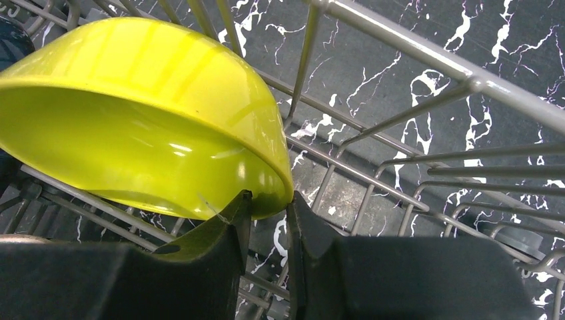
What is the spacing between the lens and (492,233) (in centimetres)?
23.0

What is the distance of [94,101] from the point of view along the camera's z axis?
0.133 m

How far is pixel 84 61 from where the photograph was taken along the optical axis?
80mm

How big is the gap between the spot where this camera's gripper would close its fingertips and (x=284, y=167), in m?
0.048

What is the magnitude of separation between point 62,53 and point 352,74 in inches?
7.60

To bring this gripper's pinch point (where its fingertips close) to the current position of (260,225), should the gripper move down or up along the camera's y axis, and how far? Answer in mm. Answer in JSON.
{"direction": "down", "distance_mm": 30}

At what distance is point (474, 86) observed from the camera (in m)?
0.064

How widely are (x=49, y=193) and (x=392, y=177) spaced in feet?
0.785

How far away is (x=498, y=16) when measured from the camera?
0.237 meters

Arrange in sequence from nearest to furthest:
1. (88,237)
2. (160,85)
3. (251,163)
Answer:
(160,85) → (251,163) → (88,237)

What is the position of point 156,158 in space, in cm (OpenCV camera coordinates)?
(-7.2, -0.3, 16.3)

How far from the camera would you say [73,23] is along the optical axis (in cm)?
17.5

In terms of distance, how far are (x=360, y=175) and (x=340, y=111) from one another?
5.3cm

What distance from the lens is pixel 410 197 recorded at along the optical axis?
221mm

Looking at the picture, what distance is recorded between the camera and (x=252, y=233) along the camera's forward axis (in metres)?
0.223

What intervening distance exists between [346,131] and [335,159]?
2.4 centimetres

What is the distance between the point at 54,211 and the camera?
0.216 meters

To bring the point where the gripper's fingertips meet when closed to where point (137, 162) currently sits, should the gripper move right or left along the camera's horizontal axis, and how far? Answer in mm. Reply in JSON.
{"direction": "left", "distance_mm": 73}

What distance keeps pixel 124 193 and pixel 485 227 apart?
264 millimetres

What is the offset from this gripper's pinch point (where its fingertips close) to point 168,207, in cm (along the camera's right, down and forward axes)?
(-5.8, 0.8, 1.8)

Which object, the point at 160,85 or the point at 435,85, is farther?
the point at 435,85

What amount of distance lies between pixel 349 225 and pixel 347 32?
15.3 cm

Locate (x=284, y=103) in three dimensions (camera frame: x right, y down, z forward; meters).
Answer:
(0.001, -0.046, 0.225)

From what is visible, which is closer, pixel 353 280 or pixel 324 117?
pixel 353 280

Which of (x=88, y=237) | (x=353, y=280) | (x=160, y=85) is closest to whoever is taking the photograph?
(x=353, y=280)

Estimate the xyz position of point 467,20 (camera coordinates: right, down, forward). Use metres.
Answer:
(0.152, -0.117, 0.235)
